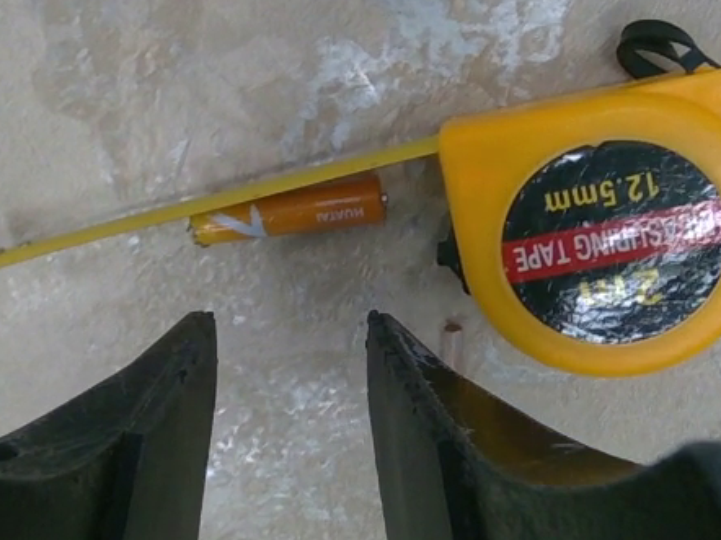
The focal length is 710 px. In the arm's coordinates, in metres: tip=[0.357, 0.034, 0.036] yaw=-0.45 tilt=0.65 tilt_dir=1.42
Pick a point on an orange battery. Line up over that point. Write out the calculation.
Orange battery: pixel (340, 204)
Where the gripper would land: (309, 300)
Gap right in the picture ≈ 0.009 m
Gap up in the picture ≈ 0.025 m
Picture right, in the arm's axes = (cos(yaw), sin(yaw)) = (cos(-0.45), sin(-0.45)) = (0.900, -0.435)
Picture up, in the arm's axes = (-sin(yaw), cos(yaw)) = (0.435, 0.900)
Move = gap right × picture right + gap up × picture up = 0.009 × (0.900, -0.435) + 0.025 × (0.435, 0.900) = (0.019, 0.019) m
Goal = tip + move = (0.357, 0.034) + (0.019, 0.019) = (0.376, 0.053) m
Distance to move = √(0.019² + 0.019²) = 0.027 m
Lined up before moving (within 0.02 m)? 0.027 ≥ 0.02, so no
